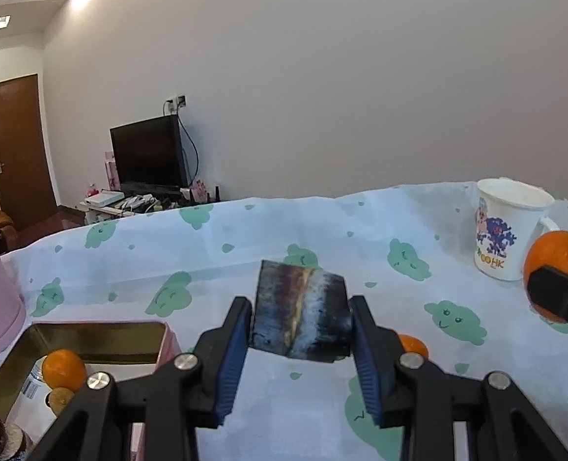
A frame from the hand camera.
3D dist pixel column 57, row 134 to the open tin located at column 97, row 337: 149.7in.
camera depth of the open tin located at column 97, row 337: 7.7in.
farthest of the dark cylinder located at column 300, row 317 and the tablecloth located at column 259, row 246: The tablecloth.
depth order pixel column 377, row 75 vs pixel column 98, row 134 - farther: Pixel column 98, row 134.
